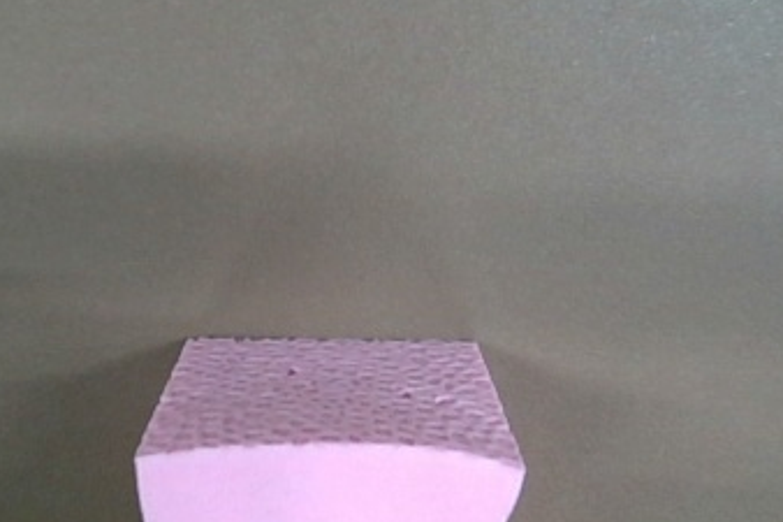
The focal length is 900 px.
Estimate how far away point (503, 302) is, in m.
0.185
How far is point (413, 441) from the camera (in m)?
0.133
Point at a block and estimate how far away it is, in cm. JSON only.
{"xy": [295, 458], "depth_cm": 13.0}
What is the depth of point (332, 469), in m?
0.131
